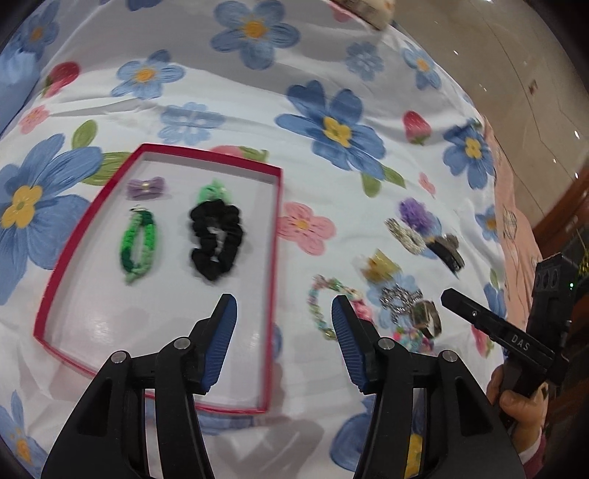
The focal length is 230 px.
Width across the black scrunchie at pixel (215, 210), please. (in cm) It measures about 4.3 cm.
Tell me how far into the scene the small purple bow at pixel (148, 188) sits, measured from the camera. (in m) Roughly 0.234 m from the viewpoint.
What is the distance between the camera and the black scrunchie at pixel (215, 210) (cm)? 23.7 cm.
